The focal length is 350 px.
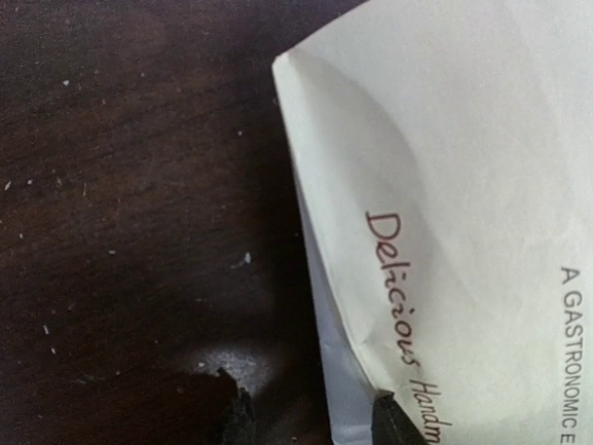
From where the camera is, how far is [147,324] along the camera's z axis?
0.085 m

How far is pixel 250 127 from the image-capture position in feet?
0.341

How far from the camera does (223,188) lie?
99 mm

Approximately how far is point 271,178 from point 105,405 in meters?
0.084

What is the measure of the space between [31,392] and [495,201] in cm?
12.1

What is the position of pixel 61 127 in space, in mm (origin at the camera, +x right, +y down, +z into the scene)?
(-62, -26, 75)

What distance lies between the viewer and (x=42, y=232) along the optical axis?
0.072m

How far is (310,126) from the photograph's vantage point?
8.1 centimetres

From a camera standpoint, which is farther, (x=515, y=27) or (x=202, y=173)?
(x=202, y=173)

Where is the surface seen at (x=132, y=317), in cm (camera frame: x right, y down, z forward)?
(-4.4, 2.5, 8.3)

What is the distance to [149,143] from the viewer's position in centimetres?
8.8

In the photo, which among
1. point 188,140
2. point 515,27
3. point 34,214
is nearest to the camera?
point 515,27

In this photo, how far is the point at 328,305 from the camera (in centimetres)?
9.4

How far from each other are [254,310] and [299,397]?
36 millimetres

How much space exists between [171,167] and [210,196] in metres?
0.014

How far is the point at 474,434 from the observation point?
0.074 metres

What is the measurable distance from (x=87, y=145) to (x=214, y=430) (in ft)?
0.258

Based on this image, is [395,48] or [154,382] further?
[154,382]

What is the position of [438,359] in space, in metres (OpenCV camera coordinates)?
(0.035, 0.034, 0.076)

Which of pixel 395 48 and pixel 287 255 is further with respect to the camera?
pixel 287 255

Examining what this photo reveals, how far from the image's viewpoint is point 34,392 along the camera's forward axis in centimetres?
6.6

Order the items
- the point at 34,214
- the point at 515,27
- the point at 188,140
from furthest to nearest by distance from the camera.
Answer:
the point at 188,140, the point at 34,214, the point at 515,27

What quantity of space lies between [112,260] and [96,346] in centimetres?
2.4
